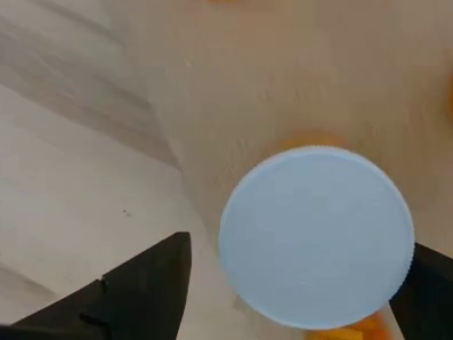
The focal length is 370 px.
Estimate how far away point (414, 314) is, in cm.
8.6
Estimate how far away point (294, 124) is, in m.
0.146
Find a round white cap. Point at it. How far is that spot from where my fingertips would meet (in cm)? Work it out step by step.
Where the fingertips would meet: pixel (288, 245), depth ≈ 10.9 cm
Round white cap: pixel (316, 236), depth ≈ 8.0 cm
Forward = object depth - fingertip depth = 8.0 - 10.9 = -2.9 cm
Right of the fingertips ≈ 0.3 cm
Down from the fingertips ≈ -0.7 cm
Distance = √(forward² + right² + down²) = √((-2.9)² + 0.3² + (-0.7)²) = 3.0 cm
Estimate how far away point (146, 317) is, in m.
0.072
